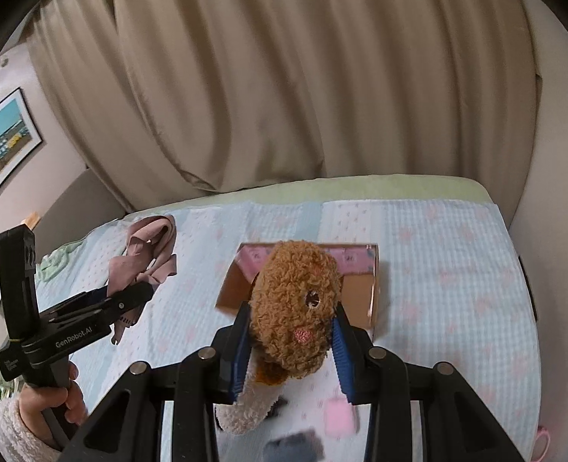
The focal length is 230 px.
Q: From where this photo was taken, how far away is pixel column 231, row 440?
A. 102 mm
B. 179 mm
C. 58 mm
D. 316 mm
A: D
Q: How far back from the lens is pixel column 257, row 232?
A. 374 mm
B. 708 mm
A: B
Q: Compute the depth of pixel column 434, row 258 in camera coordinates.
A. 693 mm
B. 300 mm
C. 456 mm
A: C
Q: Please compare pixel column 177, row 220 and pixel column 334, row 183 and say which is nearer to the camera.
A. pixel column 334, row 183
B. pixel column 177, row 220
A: A
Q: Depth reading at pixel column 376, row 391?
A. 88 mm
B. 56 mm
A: B
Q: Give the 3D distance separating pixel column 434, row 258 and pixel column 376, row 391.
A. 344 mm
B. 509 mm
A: B
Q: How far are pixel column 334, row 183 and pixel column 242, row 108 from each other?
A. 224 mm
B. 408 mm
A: B
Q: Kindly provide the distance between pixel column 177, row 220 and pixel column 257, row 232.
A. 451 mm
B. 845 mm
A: A
